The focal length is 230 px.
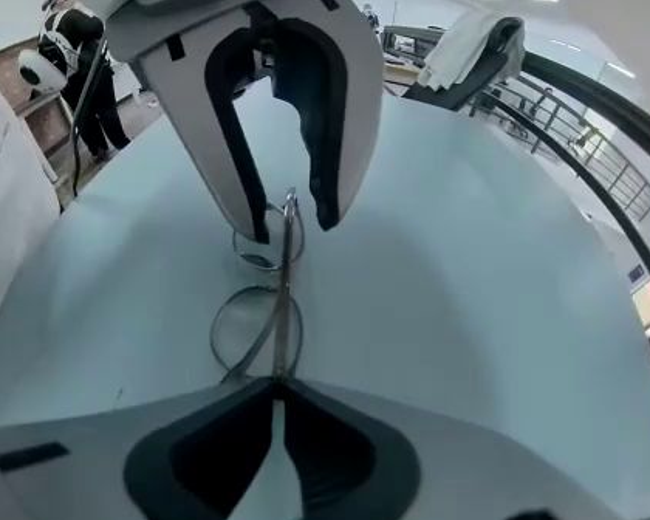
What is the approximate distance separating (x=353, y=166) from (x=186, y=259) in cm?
13.0

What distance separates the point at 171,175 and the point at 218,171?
0.171 m

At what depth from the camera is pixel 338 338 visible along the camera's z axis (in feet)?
0.451

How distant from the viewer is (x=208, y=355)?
0.117 meters

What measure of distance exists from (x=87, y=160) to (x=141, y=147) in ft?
7.132

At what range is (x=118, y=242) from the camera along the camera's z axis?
5.88 inches

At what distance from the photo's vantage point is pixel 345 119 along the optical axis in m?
0.100

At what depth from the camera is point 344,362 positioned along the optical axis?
0.423ft

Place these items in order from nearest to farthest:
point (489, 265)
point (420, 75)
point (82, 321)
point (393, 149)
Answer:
1. point (82, 321)
2. point (489, 265)
3. point (393, 149)
4. point (420, 75)

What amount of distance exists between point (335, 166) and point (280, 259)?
0.081 m

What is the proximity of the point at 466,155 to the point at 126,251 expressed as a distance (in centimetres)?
47.8

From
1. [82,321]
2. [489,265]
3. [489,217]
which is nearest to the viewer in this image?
[82,321]

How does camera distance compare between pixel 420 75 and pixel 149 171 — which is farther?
pixel 420 75

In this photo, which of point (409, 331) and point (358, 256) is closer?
point (409, 331)

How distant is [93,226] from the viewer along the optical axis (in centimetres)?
15.4

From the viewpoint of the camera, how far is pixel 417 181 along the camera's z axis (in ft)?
0.870

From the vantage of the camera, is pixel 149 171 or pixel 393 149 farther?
pixel 393 149

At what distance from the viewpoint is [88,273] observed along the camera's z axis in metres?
0.128

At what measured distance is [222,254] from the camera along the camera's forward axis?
0.521ft

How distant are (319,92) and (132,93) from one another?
3599 millimetres

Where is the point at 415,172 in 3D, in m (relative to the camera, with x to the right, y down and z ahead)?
(0.114, -0.108, 0.279)

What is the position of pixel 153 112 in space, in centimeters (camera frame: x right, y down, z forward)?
(-166.1, -153.7, 174.5)

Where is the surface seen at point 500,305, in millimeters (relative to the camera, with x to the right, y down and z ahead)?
(147, 36, 174)
